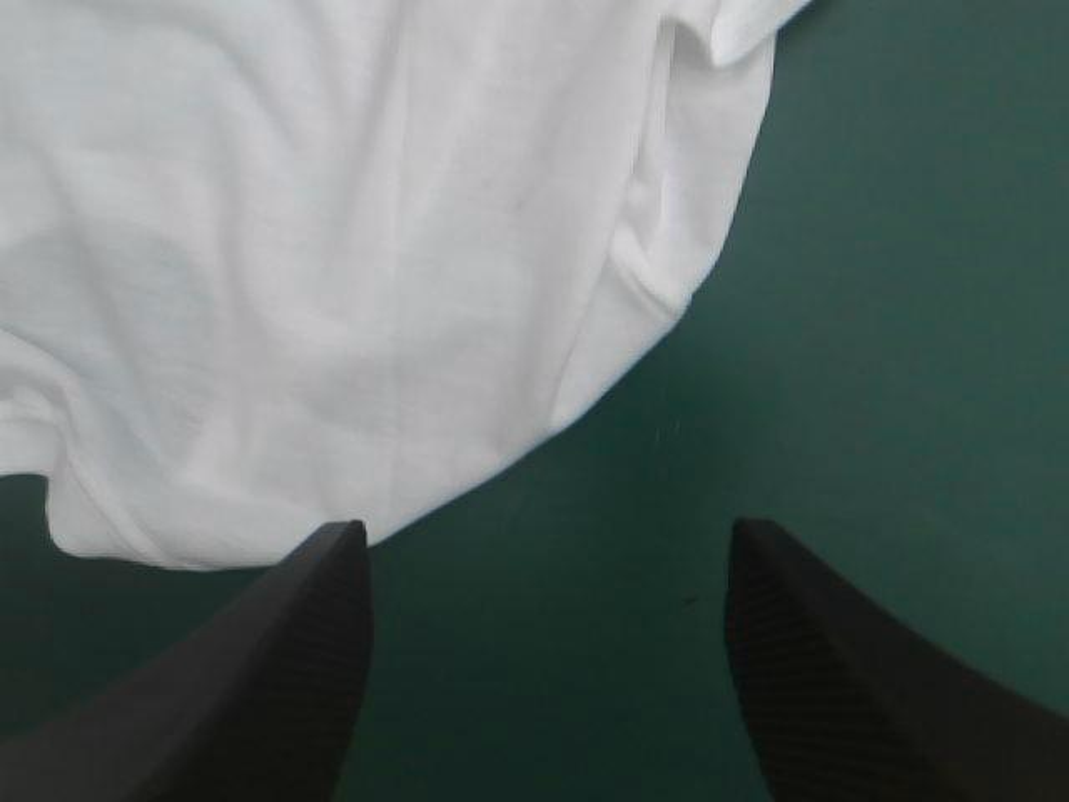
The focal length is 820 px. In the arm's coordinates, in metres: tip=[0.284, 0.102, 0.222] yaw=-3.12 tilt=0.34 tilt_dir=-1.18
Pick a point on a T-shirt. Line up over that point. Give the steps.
T-shirt: at (336, 249)
Where the gripper would land: (593, 444)
Offset right in the picture ≈ -0.084 m
Offset up in the picture ≈ 0.061 m
Picture right, in the arm's axes = (cos(yaw), sin(yaw)) = (cos(-3.12), sin(-3.12)) = (-1.000, -0.022)
Picture up, in the arm's axes = (-sin(yaw), cos(yaw)) = (0.022, -1.000)
Move = offset right * picture right + offset up * picture up = -0.084 * (-1.000, -0.022) + 0.061 * (0.022, -1.000) = (0.085, -0.059) m
Target = tip + move = (0.284, 0.102) + (0.085, -0.059) = (0.369, 0.043) m
Distance to move = sqrt(0.085^2 + (-0.059)^2) = 0.103 m
Lined up before the move (within 0.02 m)? 0.103 >= 0.02, so no
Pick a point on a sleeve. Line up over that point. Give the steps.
Sleeve: at (737, 42)
Where the gripper would land: (593, 444)
Offset right in the picture ≈ 0.039 m
Offset up in the picture ≈ 0.120 m
Picture right, in the arm's axes = (cos(yaw), sin(yaw)) = (cos(-3.12), sin(-3.12)) = (-1.000, -0.022)
Picture up, in the arm's axes = (-sin(yaw), cos(yaw)) = (0.022, -1.000)
Move = offset right * picture right + offset up * picture up = 0.039 * (-1.000, -0.022) + 0.120 * (0.022, -1.000) = (-0.036, -0.121) m
Target = tip + move = (0.284, 0.102) + (-0.036, -0.121) = (0.248, -0.019) m
Distance to move = sqrt((-0.036)^2 + (-0.121)^2) = 0.126 m
Lined up before the move (within 0.02 m)? 0.126 >= 0.02, so no
